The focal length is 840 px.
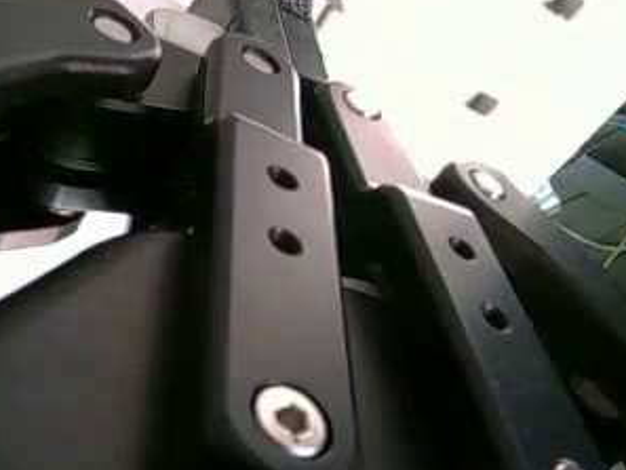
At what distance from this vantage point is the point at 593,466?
83mm

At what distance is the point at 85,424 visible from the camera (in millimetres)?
69

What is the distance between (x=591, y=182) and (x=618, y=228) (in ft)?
0.443

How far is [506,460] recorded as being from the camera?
7.9cm

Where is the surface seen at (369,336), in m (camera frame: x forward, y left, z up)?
(0.096, -0.006, -0.012)

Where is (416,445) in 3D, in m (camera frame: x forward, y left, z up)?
(0.085, -0.011, -0.022)

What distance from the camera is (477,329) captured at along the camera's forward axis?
9.2 cm

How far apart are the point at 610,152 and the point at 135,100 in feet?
4.204

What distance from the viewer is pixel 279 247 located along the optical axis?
0.093 meters

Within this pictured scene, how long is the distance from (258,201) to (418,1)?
17.6 cm

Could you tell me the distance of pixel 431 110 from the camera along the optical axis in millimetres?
277

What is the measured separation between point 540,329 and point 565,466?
0.121 feet

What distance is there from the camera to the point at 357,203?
116 mm

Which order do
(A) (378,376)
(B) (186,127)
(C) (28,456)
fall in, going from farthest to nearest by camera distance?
(B) (186,127) → (A) (378,376) → (C) (28,456)

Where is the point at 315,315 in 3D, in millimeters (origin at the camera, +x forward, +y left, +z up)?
(82, 0, -8)

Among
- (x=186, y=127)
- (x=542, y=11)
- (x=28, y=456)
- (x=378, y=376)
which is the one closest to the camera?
(x=28, y=456)

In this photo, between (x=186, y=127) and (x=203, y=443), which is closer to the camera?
(x=203, y=443)

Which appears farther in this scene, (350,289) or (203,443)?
(350,289)

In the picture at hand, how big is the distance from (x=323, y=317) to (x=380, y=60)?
0.634ft

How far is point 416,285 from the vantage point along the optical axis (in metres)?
0.100

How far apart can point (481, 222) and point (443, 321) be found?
1.32 inches

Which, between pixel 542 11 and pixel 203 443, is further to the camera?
pixel 542 11

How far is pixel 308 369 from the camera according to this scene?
2.97 inches
